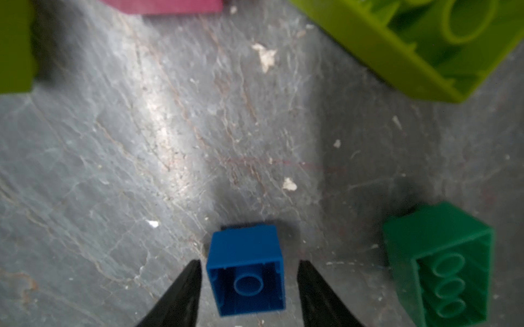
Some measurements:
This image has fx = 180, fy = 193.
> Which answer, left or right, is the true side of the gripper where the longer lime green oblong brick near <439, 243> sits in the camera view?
right
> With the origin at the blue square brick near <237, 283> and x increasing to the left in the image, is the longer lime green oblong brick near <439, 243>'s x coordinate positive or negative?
negative
